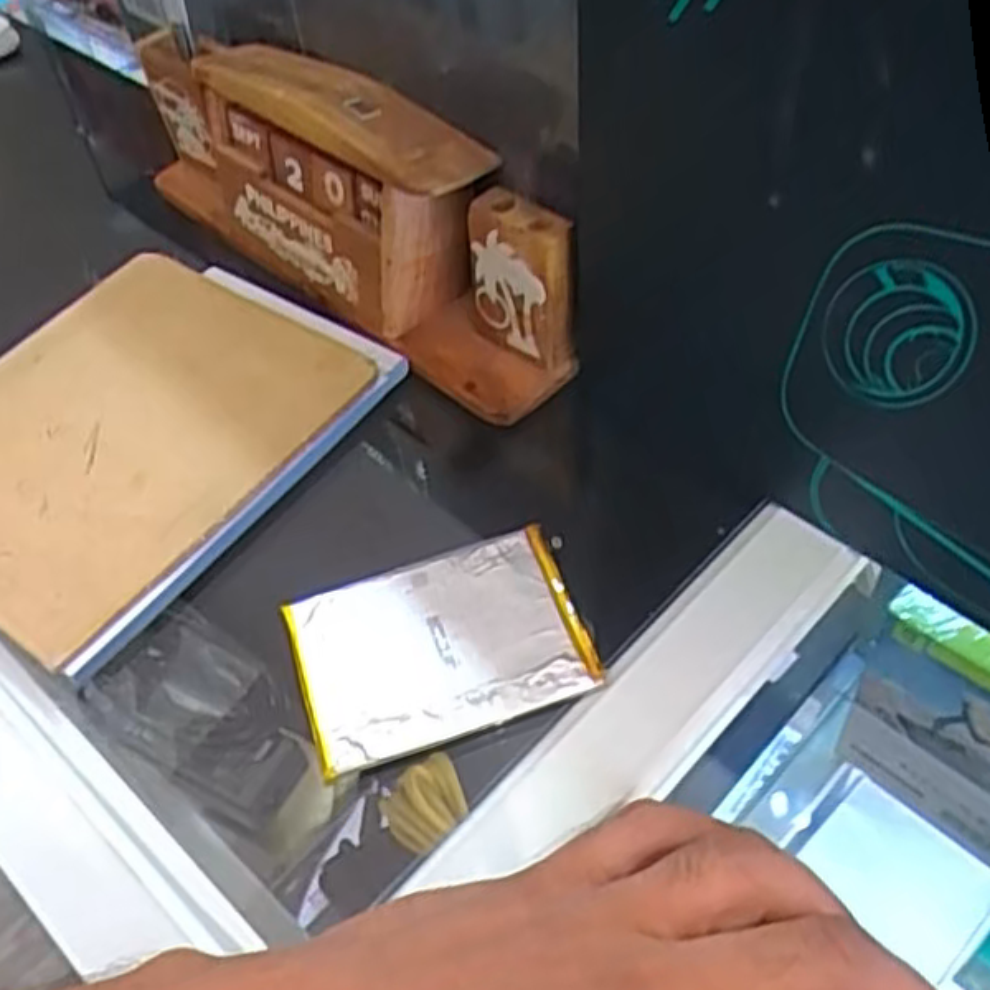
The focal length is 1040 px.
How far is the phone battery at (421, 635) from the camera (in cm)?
32.2
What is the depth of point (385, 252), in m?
0.393
